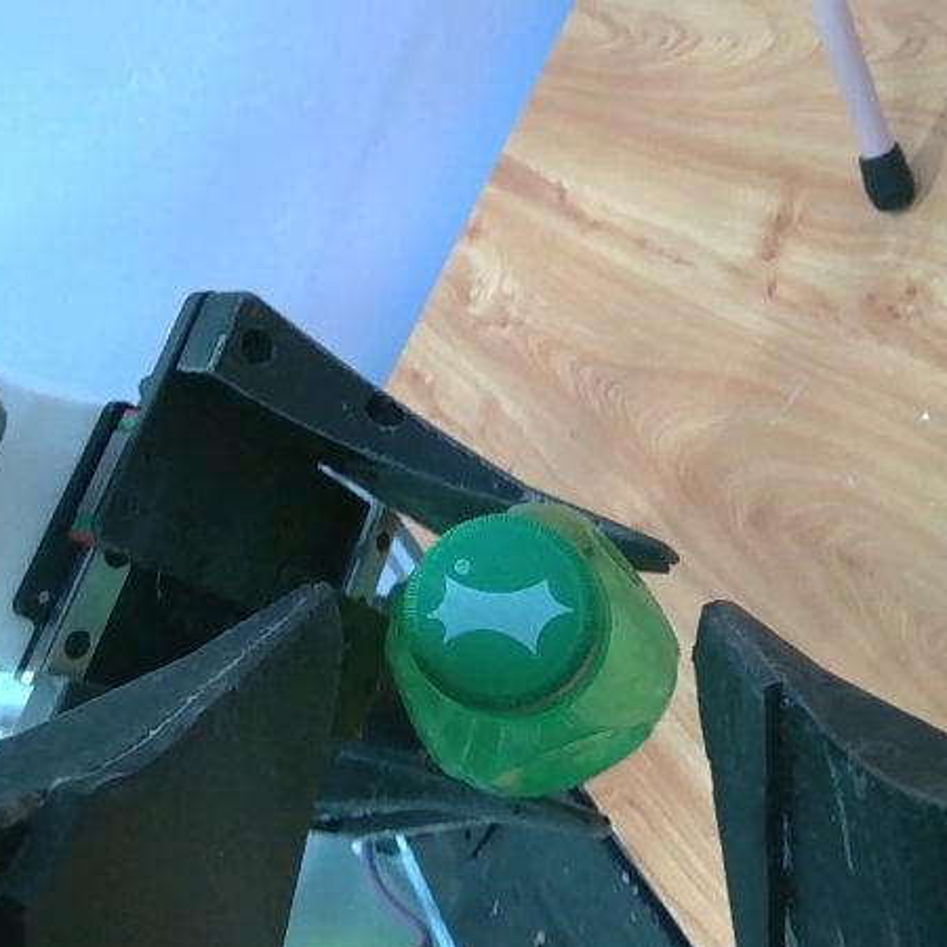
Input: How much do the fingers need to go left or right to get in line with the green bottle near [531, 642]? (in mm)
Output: Right 3 millimetres
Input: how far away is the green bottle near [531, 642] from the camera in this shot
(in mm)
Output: 135 millimetres
